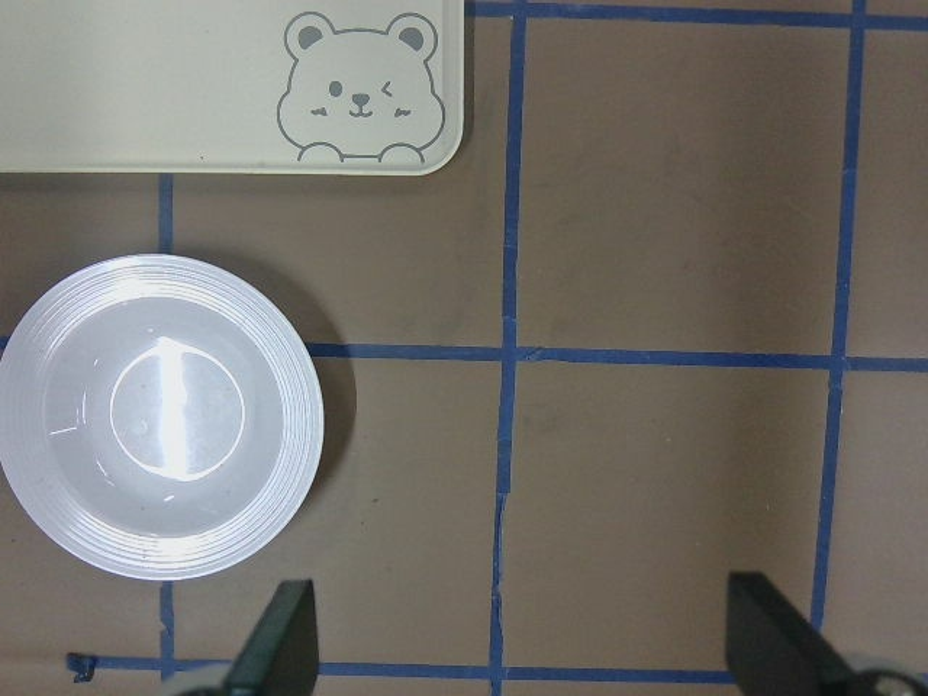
How far left/right must the TCP travel to sit in line with the tray near (174, 87)? left by 216 mm
Forward gap along the approach axis between gripper tips and the tray near (174, 87)? 331 mm
